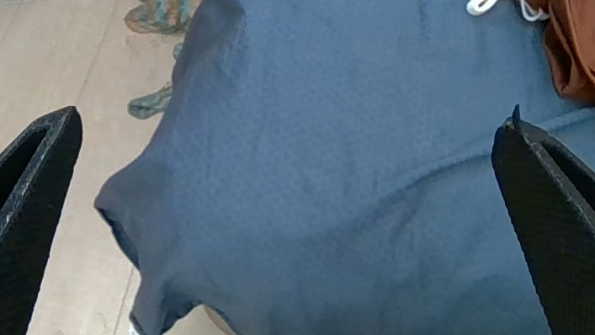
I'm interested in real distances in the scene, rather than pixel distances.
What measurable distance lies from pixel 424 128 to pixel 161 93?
2.107ft

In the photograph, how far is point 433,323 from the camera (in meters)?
0.42

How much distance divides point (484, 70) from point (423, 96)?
62 millimetres

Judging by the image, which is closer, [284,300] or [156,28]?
[284,300]

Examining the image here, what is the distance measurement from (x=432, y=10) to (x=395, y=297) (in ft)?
0.79

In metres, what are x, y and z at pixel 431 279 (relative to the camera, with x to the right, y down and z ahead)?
(0.096, 0.082, 0.414)

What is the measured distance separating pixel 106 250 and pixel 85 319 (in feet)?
0.36

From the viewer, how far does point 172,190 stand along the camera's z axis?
1.319 feet

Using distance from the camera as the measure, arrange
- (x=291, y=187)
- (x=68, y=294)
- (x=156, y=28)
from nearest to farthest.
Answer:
(x=291, y=187)
(x=68, y=294)
(x=156, y=28)

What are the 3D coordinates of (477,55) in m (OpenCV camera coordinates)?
(0.147, -0.094, 0.465)

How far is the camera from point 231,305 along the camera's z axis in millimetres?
422

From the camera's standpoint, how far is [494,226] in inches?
16.79

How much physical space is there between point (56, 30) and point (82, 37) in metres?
0.05

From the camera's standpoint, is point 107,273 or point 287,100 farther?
point 107,273

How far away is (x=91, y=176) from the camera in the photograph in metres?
0.89

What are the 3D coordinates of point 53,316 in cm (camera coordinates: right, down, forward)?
(-37.6, 22.8, 80.6)

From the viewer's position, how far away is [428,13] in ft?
1.55

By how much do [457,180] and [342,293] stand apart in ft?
0.40

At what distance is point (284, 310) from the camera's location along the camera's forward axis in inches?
16.31

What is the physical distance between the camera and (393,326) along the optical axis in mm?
420

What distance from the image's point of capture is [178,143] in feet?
1.33

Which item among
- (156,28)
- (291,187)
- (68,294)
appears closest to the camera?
(291,187)

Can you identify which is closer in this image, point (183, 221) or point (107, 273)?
point (183, 221)
